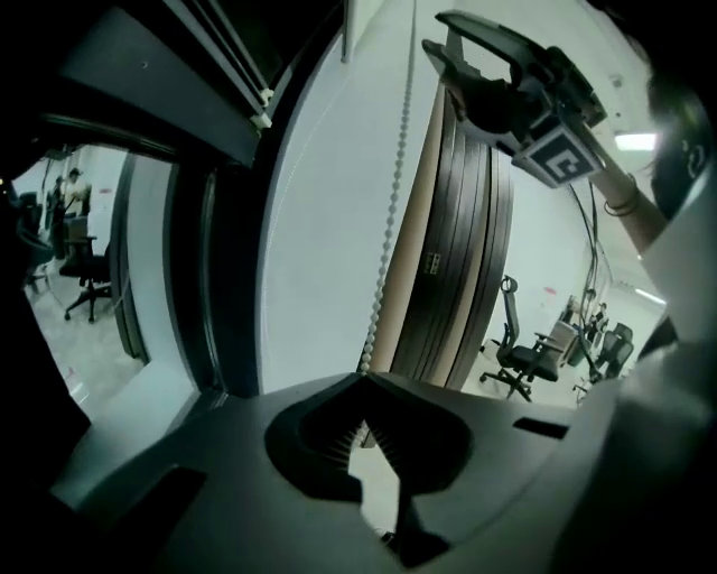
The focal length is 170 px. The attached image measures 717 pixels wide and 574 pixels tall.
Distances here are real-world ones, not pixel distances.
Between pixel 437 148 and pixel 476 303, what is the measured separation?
562 mm

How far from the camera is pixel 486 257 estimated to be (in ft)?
1.782

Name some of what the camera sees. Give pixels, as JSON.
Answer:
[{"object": "chain", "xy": [392, 202]}]

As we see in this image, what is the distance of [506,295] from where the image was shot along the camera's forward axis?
4.287ft

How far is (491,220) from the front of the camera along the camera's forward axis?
1.642 ft

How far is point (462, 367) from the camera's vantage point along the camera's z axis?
689 millimetres

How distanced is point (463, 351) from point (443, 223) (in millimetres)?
569

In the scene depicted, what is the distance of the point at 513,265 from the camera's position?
1.427 metres

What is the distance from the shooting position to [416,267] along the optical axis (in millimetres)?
439

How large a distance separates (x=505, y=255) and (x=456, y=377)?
0.606 metres

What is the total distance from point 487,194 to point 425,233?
0.350 meters

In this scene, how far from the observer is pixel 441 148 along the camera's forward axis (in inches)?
13.59

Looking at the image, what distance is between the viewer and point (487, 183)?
458mm

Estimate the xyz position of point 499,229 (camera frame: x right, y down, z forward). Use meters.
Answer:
(0.533, -0.220, 0.517)

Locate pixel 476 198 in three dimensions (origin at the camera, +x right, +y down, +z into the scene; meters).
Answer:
(0.399, -0.299, 0.467)
